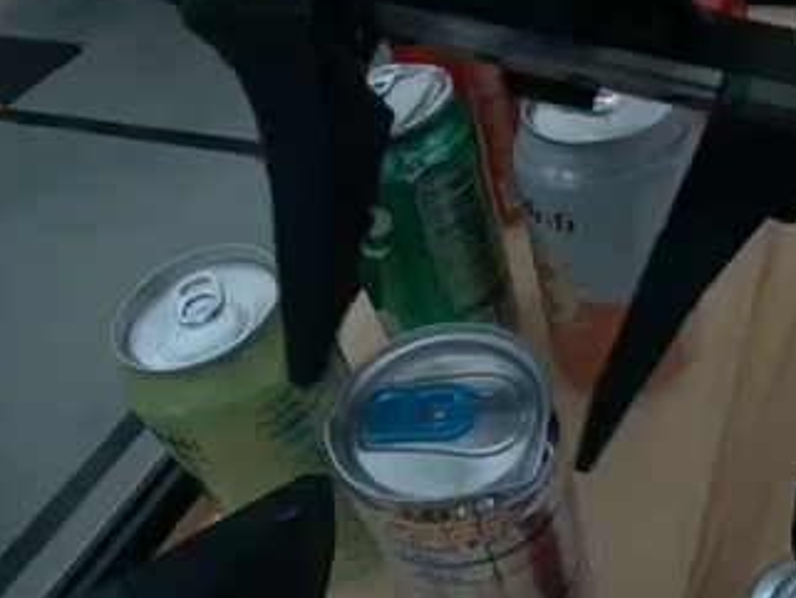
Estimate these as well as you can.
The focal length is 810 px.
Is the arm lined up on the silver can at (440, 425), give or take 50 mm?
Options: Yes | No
Yes
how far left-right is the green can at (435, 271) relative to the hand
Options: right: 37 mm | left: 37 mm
left: 37 mm
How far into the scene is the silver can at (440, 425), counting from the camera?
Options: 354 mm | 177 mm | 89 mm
177 mm
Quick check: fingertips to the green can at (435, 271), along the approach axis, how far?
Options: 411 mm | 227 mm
227 mm
